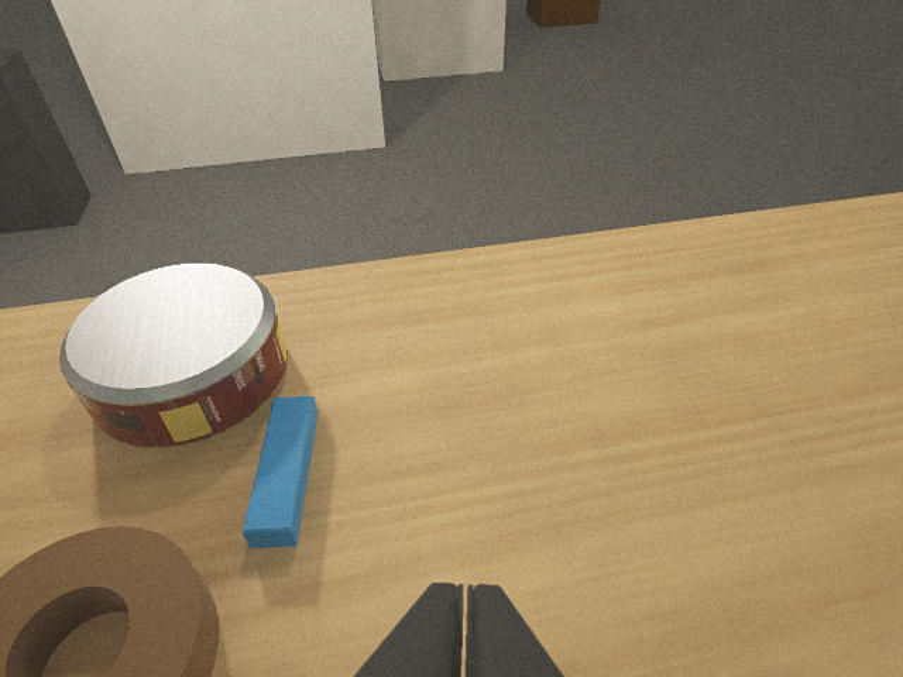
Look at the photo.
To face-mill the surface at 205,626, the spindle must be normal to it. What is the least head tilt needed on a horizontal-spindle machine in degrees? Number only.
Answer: 1
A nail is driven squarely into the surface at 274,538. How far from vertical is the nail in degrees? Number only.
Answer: 89
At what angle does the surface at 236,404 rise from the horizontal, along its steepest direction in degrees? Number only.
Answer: 90
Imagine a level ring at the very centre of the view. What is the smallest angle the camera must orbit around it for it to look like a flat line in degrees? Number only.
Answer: 43
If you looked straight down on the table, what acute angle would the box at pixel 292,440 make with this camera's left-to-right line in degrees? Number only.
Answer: 88
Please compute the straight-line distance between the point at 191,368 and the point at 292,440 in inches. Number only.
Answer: 1.8
